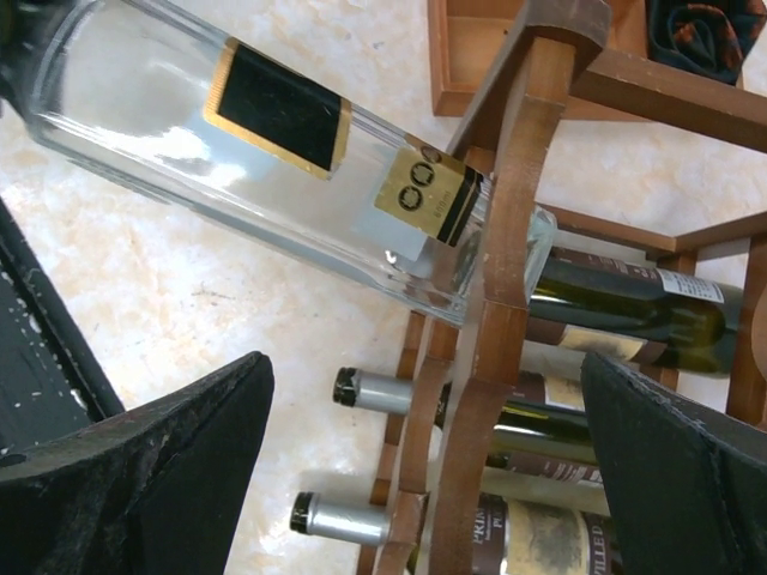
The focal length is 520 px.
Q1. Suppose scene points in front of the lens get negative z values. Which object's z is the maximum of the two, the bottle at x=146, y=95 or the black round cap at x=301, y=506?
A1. the bottle

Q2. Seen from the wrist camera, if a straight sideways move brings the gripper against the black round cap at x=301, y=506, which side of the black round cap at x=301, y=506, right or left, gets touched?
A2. right

